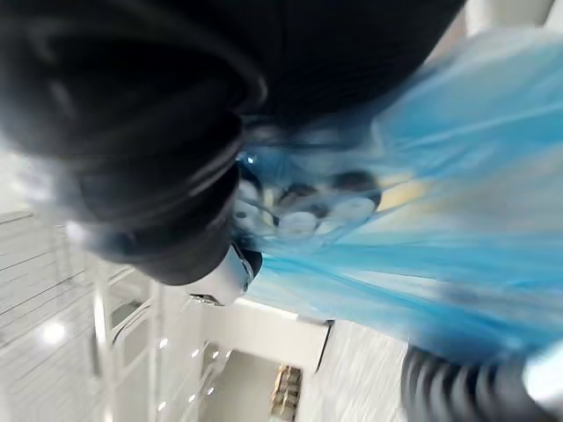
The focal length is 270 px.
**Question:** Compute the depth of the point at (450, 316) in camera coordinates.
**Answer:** The camera is 14.7 centimetres from the point at (450, 316).

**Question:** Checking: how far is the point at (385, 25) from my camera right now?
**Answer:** Estimated at 7.3 centimetres.

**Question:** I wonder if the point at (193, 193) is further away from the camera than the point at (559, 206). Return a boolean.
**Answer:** False

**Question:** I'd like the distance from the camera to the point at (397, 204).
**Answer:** Close to 13.4 centimetres.

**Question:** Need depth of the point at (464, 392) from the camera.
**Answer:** 15.1 centimetres or so.

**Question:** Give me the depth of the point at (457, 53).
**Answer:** Maybe 13.5 centimetres.

